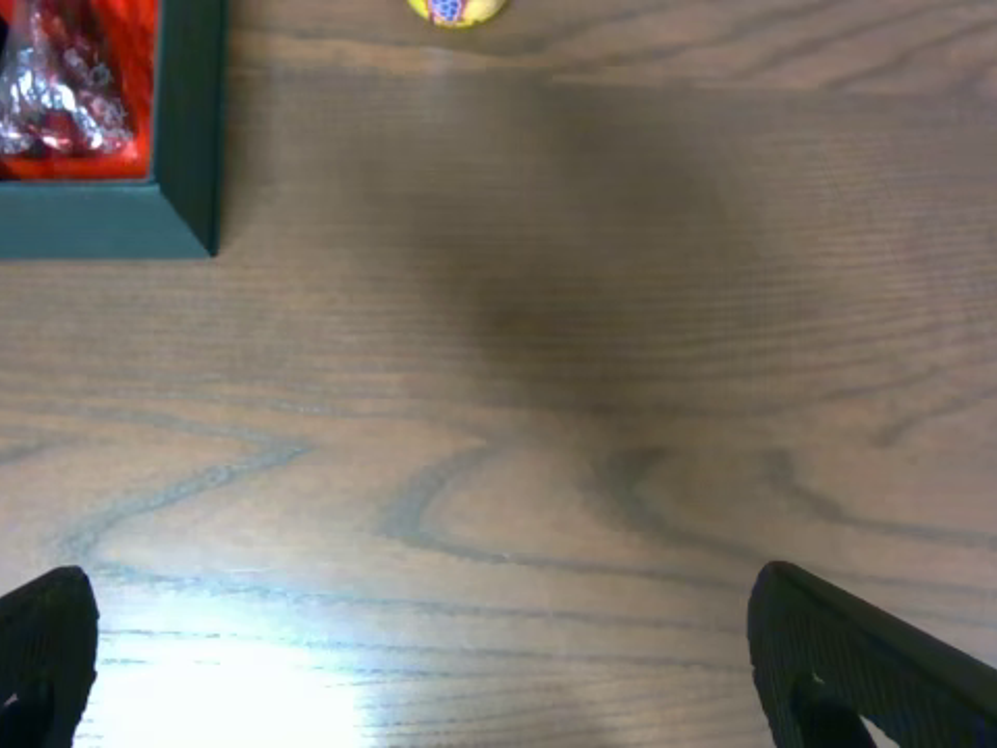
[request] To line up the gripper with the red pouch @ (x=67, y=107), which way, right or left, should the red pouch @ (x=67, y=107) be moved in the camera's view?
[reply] right
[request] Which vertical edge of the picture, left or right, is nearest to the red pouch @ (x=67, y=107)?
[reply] left
